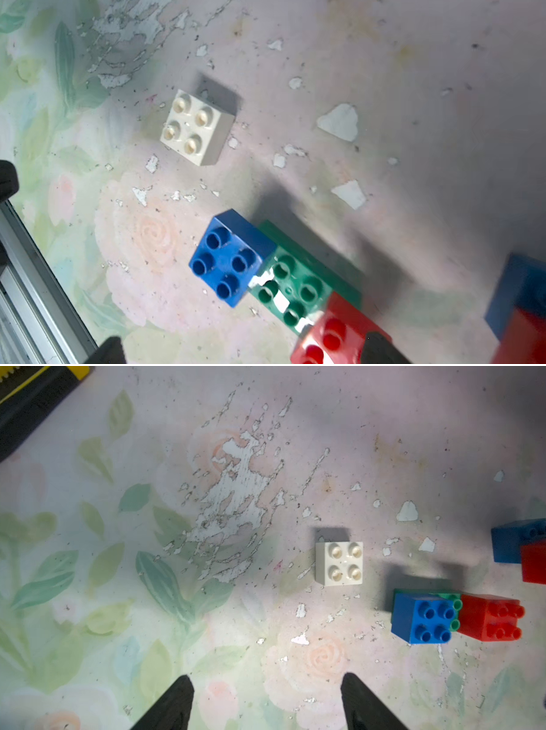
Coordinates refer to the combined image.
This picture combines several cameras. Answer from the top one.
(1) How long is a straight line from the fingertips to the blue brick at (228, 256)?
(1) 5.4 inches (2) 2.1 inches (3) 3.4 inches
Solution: 2
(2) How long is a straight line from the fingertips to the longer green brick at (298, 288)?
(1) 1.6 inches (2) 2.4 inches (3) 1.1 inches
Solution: 2
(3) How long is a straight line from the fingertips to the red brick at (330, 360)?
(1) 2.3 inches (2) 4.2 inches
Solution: 1
